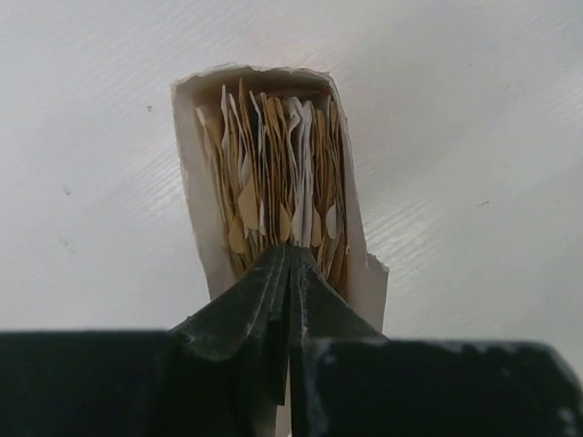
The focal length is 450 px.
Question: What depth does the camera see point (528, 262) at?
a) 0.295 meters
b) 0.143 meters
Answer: a)

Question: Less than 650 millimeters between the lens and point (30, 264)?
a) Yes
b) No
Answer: a)

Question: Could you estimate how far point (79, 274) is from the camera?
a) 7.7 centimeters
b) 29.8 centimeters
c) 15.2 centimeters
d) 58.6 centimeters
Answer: b)

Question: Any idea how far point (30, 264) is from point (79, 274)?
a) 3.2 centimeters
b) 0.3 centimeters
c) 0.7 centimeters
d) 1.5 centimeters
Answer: a)

